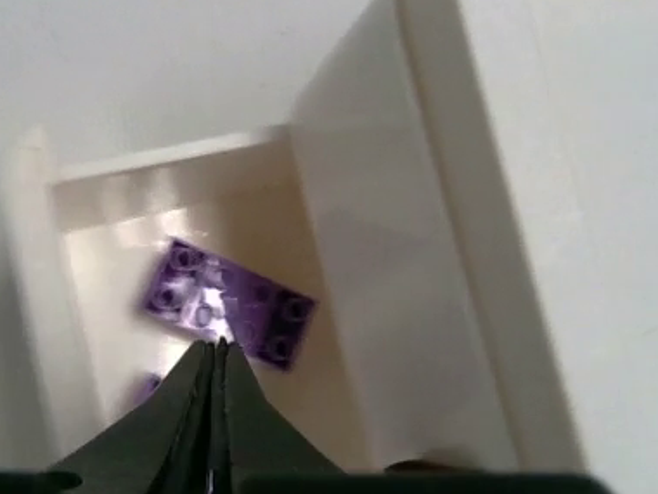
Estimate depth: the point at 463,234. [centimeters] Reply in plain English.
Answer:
Roughly 15.7 centimeters from the viewpoint.
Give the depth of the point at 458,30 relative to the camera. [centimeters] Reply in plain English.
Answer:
Estimated at 14.7 centimeters.
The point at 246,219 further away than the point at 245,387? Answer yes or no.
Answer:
yes
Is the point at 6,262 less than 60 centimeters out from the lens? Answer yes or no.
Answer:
yes
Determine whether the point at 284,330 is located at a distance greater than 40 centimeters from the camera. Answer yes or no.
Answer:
no
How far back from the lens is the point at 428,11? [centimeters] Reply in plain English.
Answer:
Close to 15.5 centimeters.
